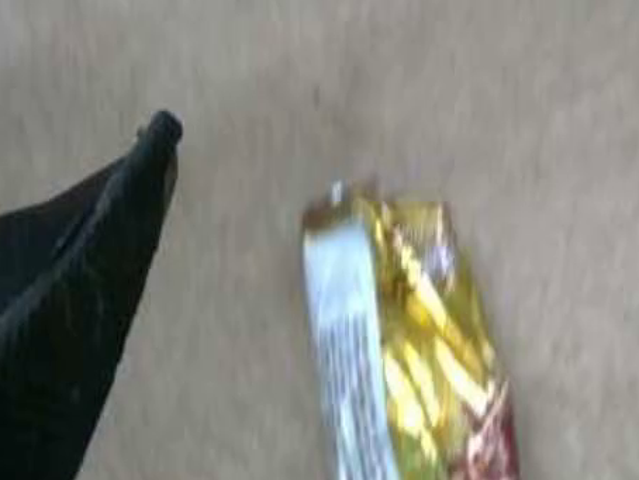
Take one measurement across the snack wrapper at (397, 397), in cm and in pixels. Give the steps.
Physical span ≈ 6.6 cm
Opposite edges: (323, 409), (506, 381)
Apparent span = √((506 - 323)² + (409 - 381)²) = 185 px
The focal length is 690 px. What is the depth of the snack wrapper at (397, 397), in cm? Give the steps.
Depth = focal length · physical span / apparent span = 690 · 6.6 / 185 = 24.6 cm
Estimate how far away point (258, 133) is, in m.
0.31
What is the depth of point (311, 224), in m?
0.28
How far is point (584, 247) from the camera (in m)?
0.29
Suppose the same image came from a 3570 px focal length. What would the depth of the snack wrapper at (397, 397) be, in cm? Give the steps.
Depth = focal length · physical span / apparent span = 3570 · 6.6 / 185 = 127.4 cm
